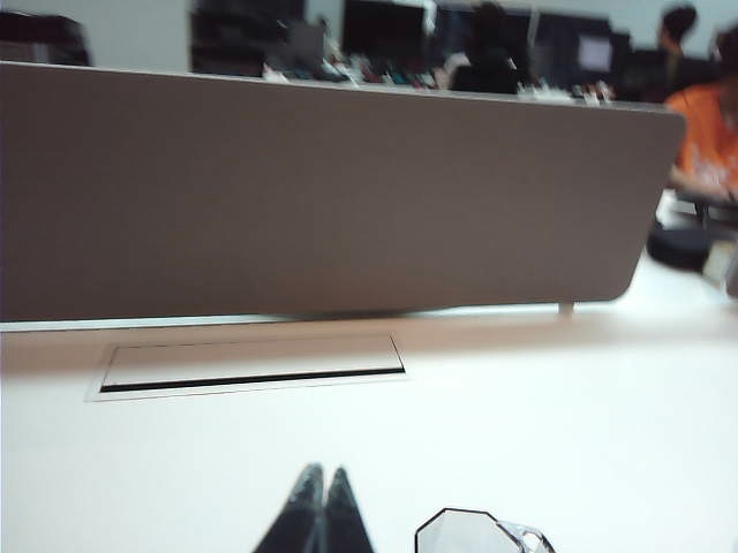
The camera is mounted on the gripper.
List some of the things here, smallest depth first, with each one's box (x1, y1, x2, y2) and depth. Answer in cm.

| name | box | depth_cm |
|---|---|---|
| gray desk divider panel | [0, 63, 683, 321] | 63.2 |
| black computer monitor | [534, 13, 612, 89] | 350.7 |
| black computer monitor | [342, 0, 426, 63] | 380.4 |

